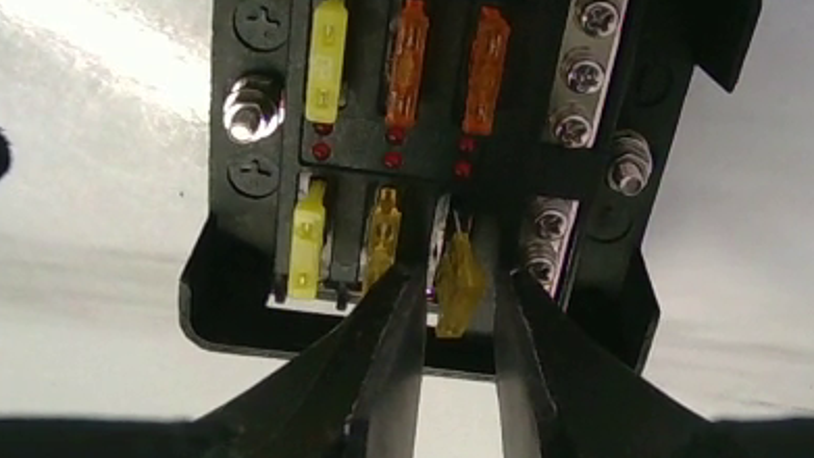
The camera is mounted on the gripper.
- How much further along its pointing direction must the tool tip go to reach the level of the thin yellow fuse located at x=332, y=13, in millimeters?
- Estimated 19 mm.
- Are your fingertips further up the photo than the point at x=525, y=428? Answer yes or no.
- Yes.
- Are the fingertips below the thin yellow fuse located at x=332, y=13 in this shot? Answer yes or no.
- Yes.
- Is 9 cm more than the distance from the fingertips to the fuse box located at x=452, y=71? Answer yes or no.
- Yes.
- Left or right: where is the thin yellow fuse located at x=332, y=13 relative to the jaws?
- The answer is left.
